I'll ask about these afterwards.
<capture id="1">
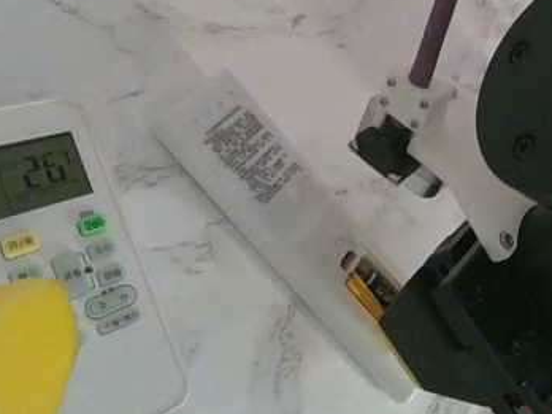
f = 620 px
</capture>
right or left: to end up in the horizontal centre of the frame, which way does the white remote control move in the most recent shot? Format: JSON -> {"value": "right"}
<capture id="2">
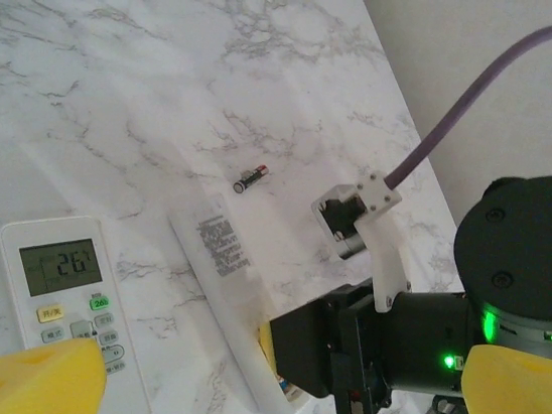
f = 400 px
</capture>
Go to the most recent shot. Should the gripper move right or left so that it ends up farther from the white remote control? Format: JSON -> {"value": "right"}
